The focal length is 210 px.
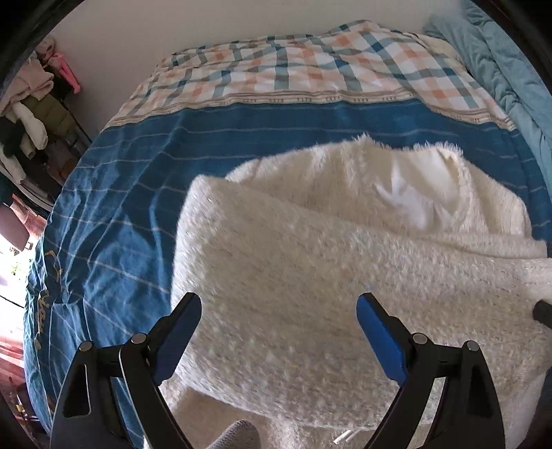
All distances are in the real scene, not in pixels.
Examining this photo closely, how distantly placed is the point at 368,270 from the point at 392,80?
42.3 centimetres

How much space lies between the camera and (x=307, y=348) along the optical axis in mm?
128

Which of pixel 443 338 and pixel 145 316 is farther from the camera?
pixel 145 316

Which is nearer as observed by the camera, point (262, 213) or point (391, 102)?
point (262, 213)

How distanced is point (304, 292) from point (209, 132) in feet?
0.968

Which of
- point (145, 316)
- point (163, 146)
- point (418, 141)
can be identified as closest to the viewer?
point (145, 316)

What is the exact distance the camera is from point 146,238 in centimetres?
22.9

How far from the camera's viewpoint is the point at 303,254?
0.505 feet

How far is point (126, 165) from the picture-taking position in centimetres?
30.6

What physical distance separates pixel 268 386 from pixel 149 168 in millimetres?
339

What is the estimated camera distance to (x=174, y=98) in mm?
397

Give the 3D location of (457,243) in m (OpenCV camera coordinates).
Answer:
(0.189, 0.009, 0.160)

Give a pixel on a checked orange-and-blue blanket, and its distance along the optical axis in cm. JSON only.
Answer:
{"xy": [293, 69], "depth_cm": 36.4}

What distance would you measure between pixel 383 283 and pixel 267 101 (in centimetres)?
34.1

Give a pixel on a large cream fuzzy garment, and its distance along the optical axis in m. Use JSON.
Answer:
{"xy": [310, 276], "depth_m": 0.150}

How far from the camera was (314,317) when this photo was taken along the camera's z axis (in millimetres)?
139

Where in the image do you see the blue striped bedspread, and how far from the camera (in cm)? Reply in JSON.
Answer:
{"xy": [120, 207], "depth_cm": 25.9}

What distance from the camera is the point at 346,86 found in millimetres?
311

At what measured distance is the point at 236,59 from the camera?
17.87 inches

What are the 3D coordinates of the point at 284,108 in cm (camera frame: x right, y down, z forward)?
(1.1, -21.0, 30.7)
